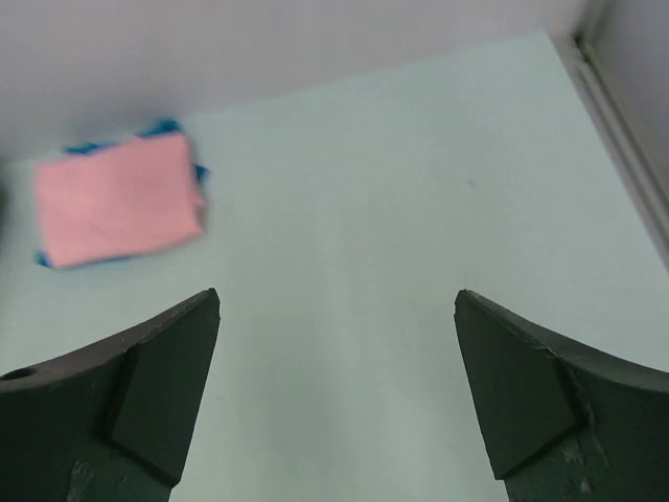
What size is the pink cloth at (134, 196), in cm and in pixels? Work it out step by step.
Actual size ≈ 22.0 cm
Endpoints: (38, 216), (196, 185)
Size in pixels = √((196 − 38)² + (216 − 185)²) = 161 px
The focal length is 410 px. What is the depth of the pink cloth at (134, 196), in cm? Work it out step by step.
Depth = focal length × actual size / size in pixels = 410 × 22.0 / 161 = 56.0 cm
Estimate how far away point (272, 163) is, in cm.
59.9
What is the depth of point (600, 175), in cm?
49.9
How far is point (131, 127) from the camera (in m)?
0.679
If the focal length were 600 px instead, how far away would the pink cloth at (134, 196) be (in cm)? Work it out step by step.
Depth = focal length × actual size / size in pixels = 600 × 22.0 / 161 = 82.0 cm
